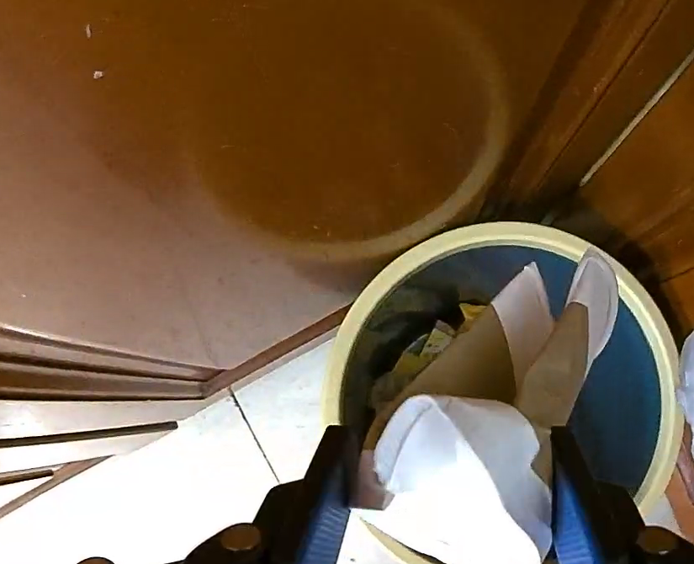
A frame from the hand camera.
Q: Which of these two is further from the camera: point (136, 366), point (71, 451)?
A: point (71, 451)
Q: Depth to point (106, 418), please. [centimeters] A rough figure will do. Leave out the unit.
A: 31
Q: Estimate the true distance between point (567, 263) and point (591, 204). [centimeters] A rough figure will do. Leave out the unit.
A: 8
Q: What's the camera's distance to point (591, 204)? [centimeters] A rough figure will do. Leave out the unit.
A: 37
